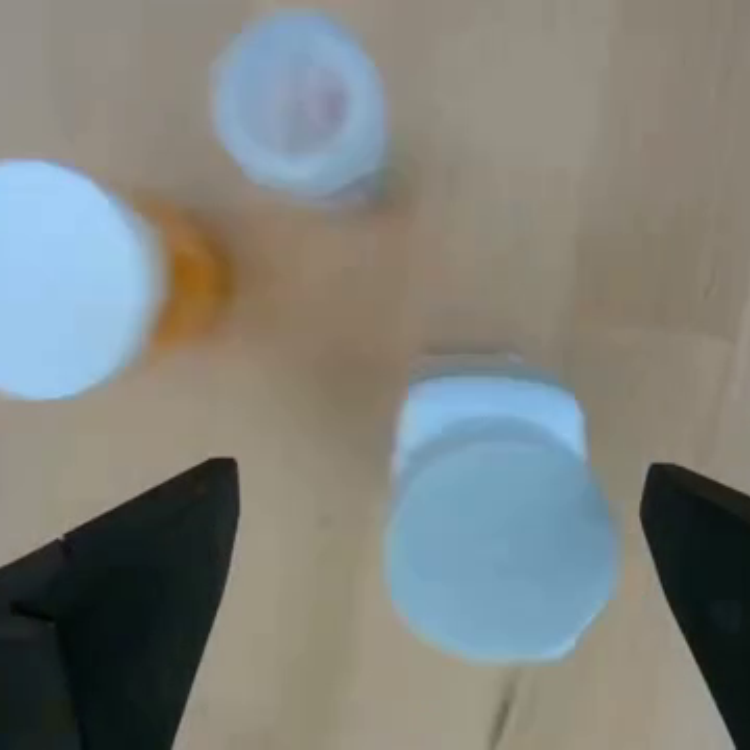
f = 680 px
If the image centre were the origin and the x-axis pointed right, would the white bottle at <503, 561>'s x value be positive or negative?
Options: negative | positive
positive
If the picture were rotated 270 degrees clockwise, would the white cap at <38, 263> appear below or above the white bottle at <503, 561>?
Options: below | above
below
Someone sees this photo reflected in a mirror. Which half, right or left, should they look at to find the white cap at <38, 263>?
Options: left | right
right
